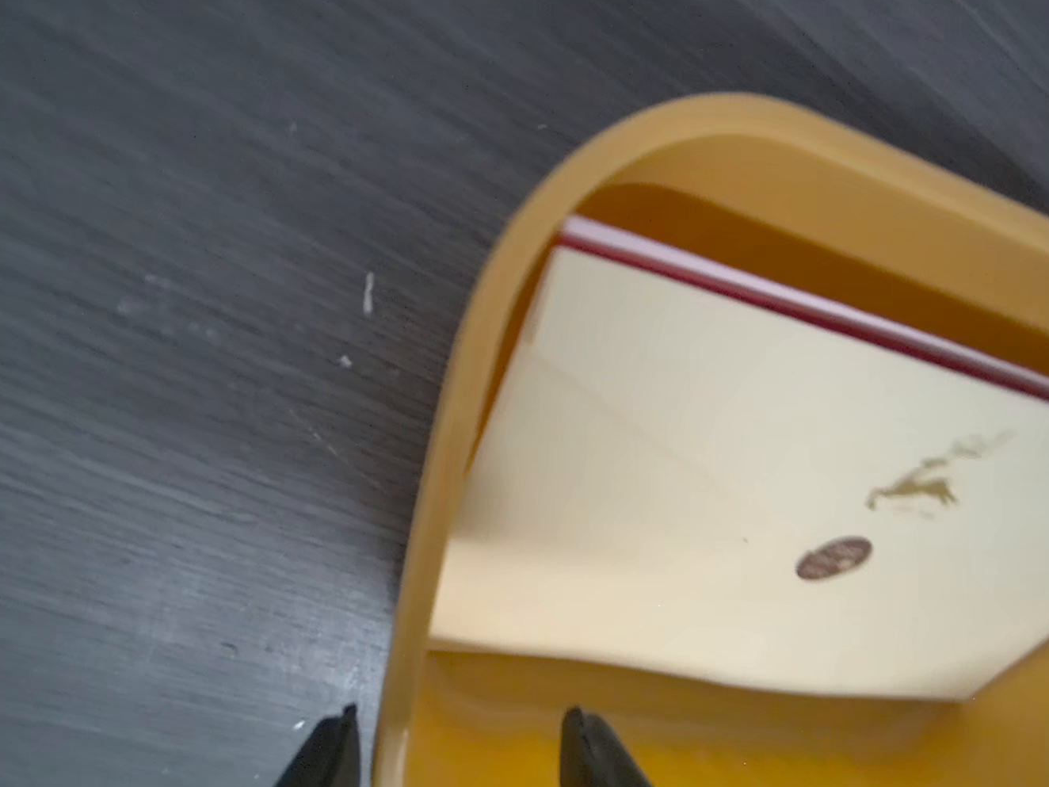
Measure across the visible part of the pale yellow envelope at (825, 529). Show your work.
Actual size ≈ 10.9 cm
Endpoints: (771, 690), (896, 324)
Apparent size = √((896 − 771)² + (690 − 324)²) = 387 px
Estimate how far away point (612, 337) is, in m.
0.108
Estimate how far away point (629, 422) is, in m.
0.117
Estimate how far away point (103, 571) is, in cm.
13.7
